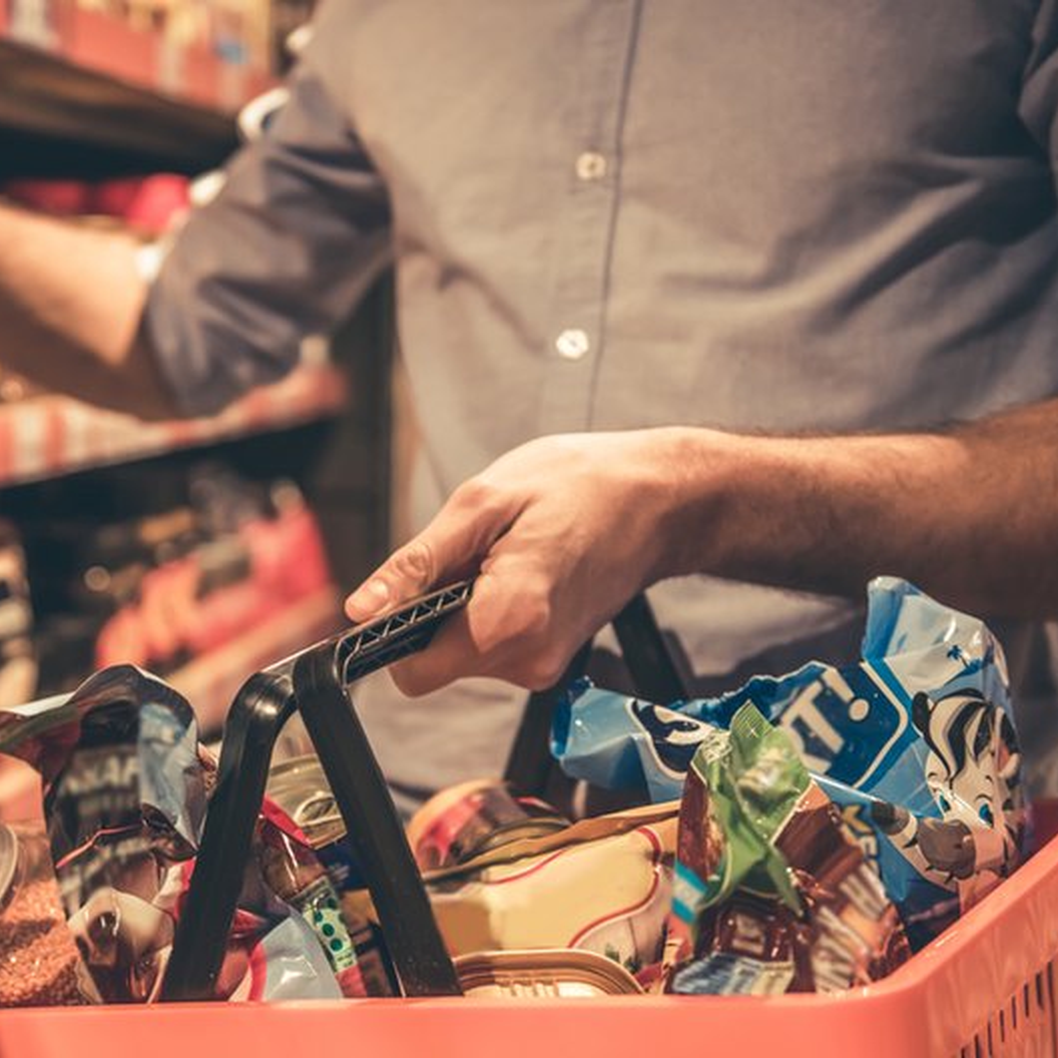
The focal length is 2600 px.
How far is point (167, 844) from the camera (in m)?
1.09
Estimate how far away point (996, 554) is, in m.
1.26
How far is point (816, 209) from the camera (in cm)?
143.6
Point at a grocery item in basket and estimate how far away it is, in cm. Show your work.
Pixel: (858, 750)
Endpoints: (558, 710), (1018, 770)
Size in the image = √((1018 - 558)² + (770 - 710)²) = 464 px
Real size ≈ 20.3 cm
Depth = focal length · real size / size in the image = 2600 · 20.3 / 464 = 113.8 cm
